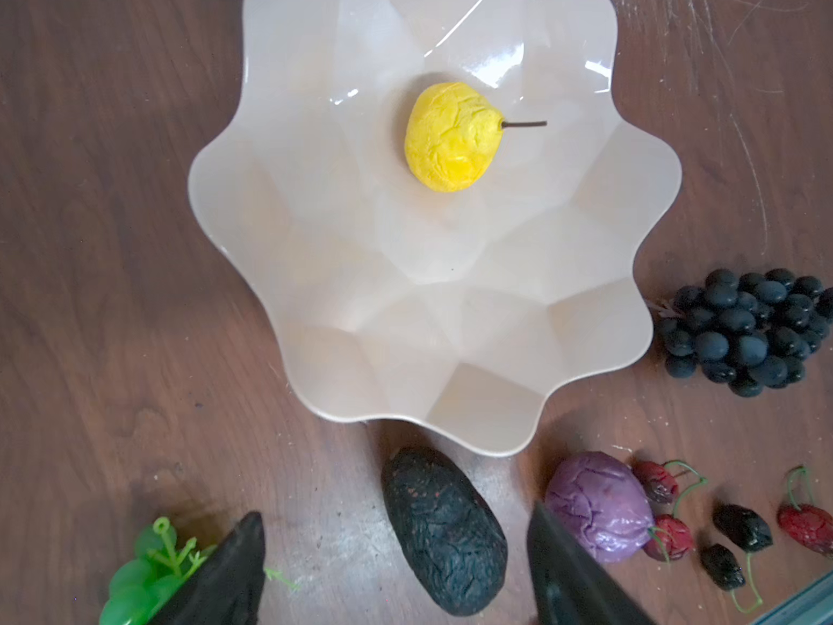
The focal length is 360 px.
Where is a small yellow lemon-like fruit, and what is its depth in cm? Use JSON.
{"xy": [456, 130], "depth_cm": 19.4}
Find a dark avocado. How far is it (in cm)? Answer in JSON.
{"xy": [448, 531], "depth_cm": 18.8}
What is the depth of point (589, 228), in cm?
23.2
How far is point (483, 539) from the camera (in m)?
0.190
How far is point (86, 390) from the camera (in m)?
0.198
